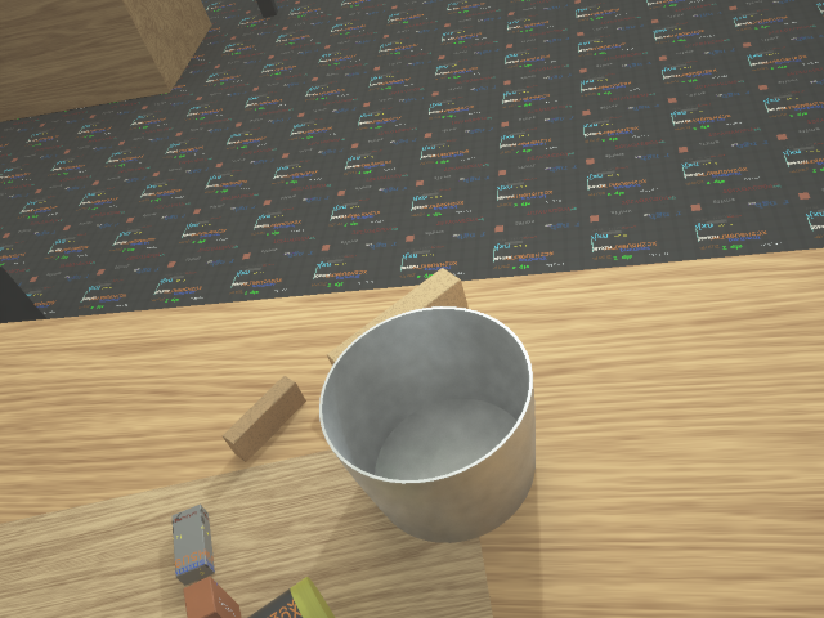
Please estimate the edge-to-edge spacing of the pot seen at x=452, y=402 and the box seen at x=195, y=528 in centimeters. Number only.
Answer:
15
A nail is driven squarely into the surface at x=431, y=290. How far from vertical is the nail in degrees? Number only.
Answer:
1
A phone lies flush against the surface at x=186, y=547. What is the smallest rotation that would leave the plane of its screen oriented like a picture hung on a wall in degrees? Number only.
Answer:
90
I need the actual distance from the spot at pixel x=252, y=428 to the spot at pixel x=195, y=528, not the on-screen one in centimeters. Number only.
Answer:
11
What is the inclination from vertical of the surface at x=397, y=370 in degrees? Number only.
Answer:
6
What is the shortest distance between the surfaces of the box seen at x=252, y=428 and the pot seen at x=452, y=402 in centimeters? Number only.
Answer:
10
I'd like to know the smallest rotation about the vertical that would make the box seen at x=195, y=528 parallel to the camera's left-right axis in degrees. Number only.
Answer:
73
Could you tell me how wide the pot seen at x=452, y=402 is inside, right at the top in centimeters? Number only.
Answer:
17
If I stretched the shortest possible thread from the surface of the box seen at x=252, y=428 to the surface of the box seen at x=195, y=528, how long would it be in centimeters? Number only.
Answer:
6
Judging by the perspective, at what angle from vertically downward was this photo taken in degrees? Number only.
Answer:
46
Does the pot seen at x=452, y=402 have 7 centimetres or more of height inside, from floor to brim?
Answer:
Yes
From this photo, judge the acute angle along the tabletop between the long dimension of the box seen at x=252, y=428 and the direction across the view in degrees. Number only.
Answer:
49
